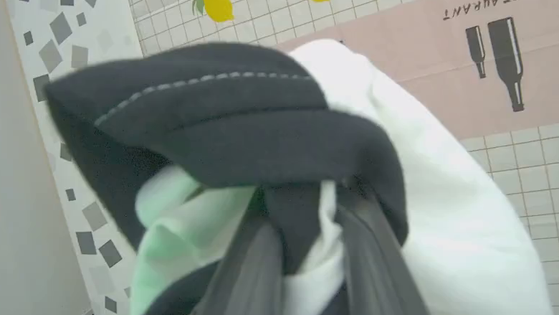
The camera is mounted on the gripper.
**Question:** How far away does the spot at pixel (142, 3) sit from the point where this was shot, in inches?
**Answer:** The depth is 31.7 inches.

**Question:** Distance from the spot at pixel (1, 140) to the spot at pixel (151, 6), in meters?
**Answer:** About 1.000 meters.

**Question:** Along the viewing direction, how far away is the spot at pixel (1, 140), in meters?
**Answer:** It's about 1.393 meters away.

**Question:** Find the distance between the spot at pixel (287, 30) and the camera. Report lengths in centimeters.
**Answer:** Somewhere near 82.1 centimeters.

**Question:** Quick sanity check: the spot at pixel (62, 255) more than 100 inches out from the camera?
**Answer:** no

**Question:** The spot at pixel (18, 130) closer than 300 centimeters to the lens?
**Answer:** yes

